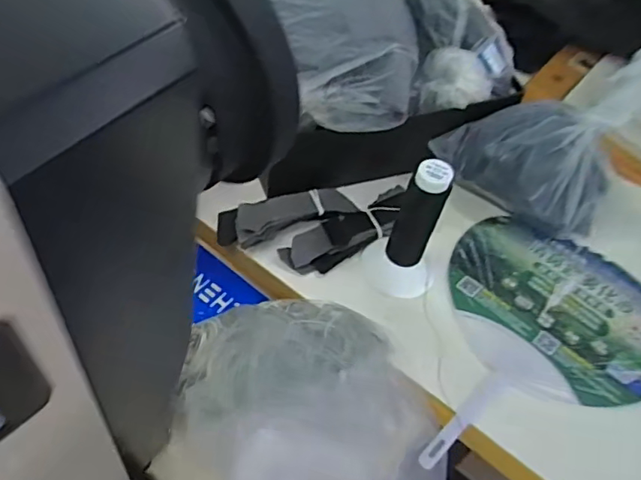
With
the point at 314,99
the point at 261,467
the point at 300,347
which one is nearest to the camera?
the point at 261,467

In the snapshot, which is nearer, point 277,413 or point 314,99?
point 277,413

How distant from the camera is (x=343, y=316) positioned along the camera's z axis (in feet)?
1.76

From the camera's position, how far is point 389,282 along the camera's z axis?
58.1 centimetres

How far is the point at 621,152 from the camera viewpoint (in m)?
0.74

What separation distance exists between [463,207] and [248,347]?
0.30 meters

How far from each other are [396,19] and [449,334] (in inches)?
12.23

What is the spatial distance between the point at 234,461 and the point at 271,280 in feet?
0.67

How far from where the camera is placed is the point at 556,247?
62.9 centimetres

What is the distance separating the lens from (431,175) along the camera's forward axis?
485 millimetres

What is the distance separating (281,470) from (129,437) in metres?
0.14

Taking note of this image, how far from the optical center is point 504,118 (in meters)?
0.62

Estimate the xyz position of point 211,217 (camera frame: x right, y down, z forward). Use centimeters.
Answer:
(-12.0, -2.5, 61.1)

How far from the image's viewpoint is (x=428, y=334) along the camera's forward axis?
1.775 ft

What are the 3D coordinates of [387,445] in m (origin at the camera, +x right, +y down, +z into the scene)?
(0.055, 0.170, 0.468)

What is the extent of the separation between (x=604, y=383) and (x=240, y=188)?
40.2 cm

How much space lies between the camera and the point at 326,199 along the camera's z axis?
24.36 inches

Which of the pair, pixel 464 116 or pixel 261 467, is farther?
pixel 464 116

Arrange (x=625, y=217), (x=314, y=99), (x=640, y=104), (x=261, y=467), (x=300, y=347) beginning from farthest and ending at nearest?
(x=625, y=217), (x=640, y=104), (x=314, y=99), (x=300, y=347), (x=261, y=467)

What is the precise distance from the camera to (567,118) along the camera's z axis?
2.050 ft

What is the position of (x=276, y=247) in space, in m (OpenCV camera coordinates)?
(-0.046, 0.008, 0.579)

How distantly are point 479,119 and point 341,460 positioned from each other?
0.39 metres

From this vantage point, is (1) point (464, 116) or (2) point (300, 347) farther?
(1) point (464, 116)
